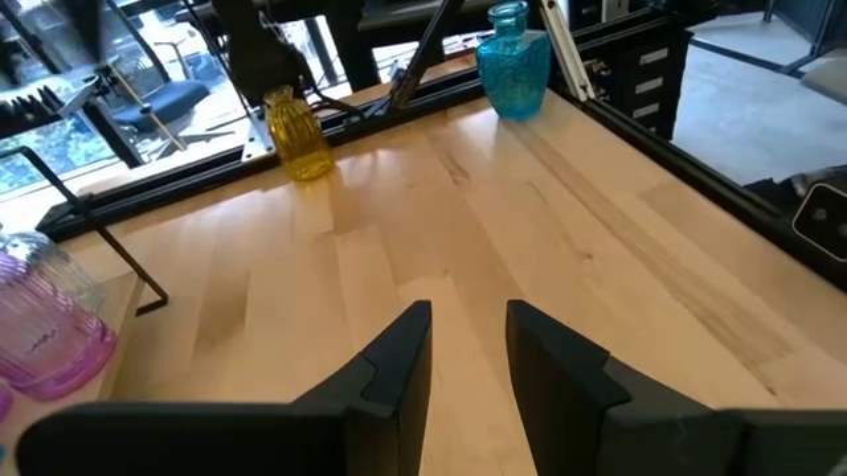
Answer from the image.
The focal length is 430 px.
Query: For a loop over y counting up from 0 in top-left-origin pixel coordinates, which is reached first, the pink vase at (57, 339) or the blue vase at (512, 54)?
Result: The blue vase
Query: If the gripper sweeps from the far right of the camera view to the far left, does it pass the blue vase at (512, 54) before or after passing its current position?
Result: Before
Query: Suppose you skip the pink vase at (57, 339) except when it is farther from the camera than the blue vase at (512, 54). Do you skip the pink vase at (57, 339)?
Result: Yes
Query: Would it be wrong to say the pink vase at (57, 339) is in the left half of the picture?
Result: No
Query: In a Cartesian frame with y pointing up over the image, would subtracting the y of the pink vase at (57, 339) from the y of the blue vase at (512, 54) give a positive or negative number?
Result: Positive
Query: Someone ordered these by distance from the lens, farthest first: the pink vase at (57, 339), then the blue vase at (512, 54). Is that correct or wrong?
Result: Wrong
